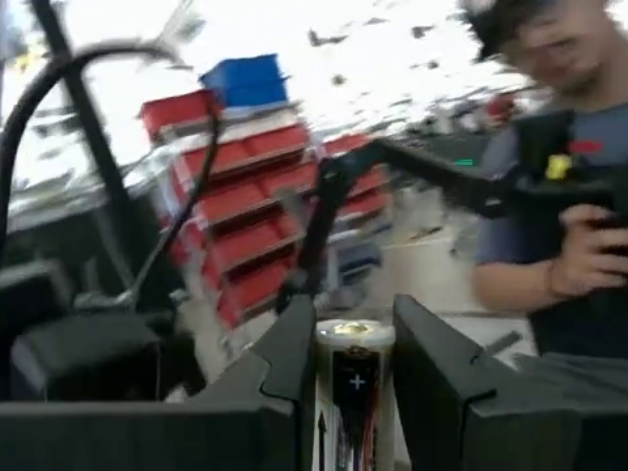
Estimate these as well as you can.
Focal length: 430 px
Operator: to reach the battery located at (352, 380) the gripper should move how much each direction in its frame
Give it in centimetres.
Robot: left by 0.2cm, down by 0.6cm, back by 1.9cm
